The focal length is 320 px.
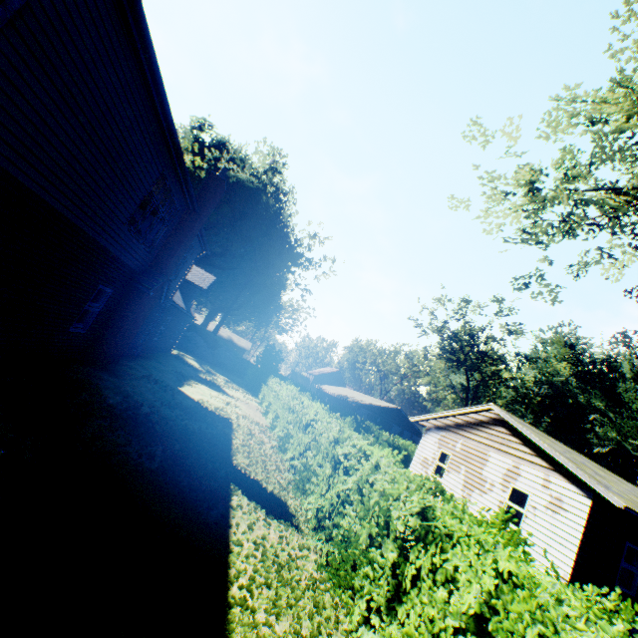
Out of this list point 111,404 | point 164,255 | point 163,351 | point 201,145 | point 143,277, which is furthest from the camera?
point 201,145

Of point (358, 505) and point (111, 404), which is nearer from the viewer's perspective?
point (358, 505)

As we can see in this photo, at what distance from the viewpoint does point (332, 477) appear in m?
8.46

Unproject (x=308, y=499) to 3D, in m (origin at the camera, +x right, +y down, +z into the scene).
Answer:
(-0.28, 4.82, 8.50)

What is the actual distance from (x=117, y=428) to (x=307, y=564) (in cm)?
501

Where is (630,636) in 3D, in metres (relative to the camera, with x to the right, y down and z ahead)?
(3.30, 3.36, 3.38)

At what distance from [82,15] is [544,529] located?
61.8 ft

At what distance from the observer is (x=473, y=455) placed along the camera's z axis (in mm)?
16641

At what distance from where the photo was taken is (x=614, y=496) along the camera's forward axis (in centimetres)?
1022

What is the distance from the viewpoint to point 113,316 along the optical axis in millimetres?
11375

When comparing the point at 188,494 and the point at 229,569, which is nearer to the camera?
the point at 229,569

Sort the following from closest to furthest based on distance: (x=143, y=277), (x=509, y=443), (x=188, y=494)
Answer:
(x=188, y=494) → (x=143, y=277) → (x=509, y=443)

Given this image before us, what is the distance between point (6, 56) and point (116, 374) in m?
9.44

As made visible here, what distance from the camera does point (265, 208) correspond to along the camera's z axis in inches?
1887

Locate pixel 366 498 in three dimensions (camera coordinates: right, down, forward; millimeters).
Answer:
(922, 3503, 6211)

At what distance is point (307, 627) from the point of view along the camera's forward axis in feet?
14.8

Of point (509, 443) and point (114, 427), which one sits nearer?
point (114, 427)

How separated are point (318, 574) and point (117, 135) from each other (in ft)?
32.0

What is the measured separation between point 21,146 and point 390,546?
341 inches

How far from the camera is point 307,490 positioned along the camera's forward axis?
909 centimetres

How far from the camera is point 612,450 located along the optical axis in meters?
61.5

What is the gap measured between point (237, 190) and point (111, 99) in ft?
130

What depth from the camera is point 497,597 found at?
11.6ft
